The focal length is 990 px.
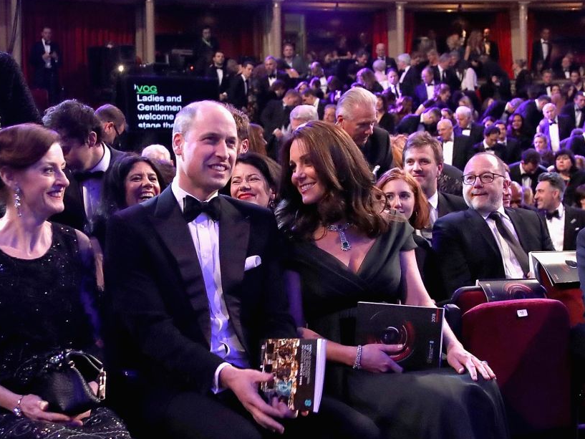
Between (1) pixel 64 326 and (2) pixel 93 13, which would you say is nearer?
(1) pixel 64 326

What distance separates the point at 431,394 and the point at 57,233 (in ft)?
3.86

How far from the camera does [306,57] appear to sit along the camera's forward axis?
17.2 metres

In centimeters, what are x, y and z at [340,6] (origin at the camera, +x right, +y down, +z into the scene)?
(89, -395, 1881)

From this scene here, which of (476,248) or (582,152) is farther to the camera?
(582,152)

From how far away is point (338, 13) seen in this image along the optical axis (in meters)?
19.3

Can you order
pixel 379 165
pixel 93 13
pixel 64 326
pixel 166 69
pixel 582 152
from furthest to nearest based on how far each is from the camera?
pixel 93 13, pixel 166 69, pixel 582 152, pixel 379 165, pixel 64 326

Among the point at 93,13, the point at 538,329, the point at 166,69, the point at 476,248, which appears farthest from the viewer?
the point at 93,13

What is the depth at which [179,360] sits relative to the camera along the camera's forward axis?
2786 millimetres

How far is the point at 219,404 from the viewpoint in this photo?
278 cm

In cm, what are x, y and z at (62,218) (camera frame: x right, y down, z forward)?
(-82, 0, 357)

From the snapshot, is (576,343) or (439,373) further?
(576,343)

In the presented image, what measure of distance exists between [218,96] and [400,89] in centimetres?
282

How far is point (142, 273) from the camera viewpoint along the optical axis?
9.53 ft

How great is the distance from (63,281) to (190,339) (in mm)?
395

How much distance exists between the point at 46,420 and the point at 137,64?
12185 millimetres

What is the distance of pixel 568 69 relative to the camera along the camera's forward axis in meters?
17.6

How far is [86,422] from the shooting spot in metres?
2.63

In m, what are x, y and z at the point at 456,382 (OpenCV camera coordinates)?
(0.48, 0.47, 2.87)

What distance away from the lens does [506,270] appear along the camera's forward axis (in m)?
4.30

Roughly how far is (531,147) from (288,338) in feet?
28.9

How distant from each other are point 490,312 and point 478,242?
2.90 ft

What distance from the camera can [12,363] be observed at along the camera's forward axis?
2696 millimetres
